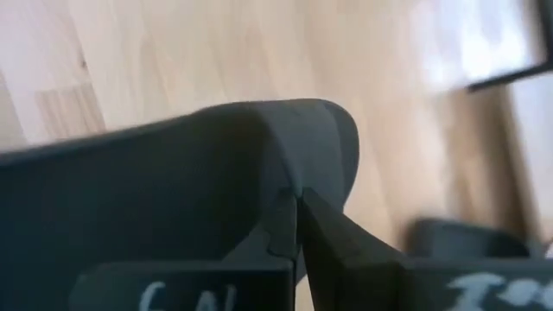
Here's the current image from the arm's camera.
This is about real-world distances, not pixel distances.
Pixel (63, 265) from pixel (411, 126), distance? Roughly 33.8 cm.
Say the depth of pixel (63, 265). Roughly 19.0 cm.
Where along the depth axis is pixel (162, 117), counting from the camera? Roughly 21.7 cm.
Nearer to camera: pixel (44, 74), or pixel (378, 199)? Pixel (44, 74).
distance from camera to pixel (31, 158)? Roughly 18.3 cm.
Looking at this photo, what's the depth of pixel (183, 161)? Roughly 21.3 cm.
depth from camera for pixel (411, 126) Roughly 31.5 cm.
